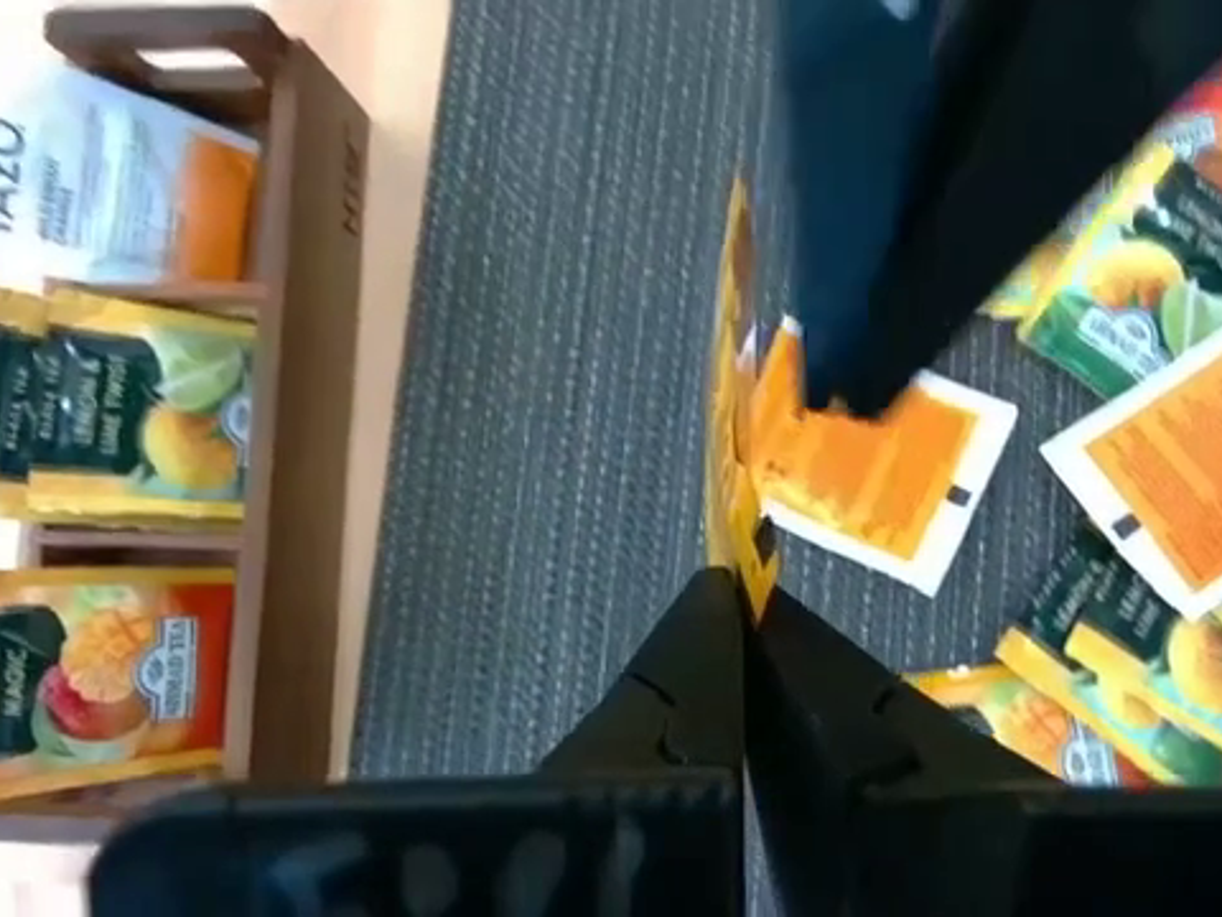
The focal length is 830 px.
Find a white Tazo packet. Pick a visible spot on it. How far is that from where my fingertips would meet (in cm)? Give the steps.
Where the fingertips would meet: at (747, 610), depth ≈ 11.0 cm
White Tazo packet: at (95, 187), depth ≈ 26.7 cm
Forward = object depth − fingertip depth = 26.7 − 11.0 = 15.7 cm
Right of the fingertips ≈ -19.9 cm
Down from the fingertips ≈ -11.0 cm
Straight-line distance = √(forward² + right² + down²) = √(15.7² + (-19.9)² + (-11.0)²) = 27.6 cm
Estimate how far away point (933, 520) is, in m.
0.273
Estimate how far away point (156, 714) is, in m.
0.268
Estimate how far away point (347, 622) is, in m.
0.291
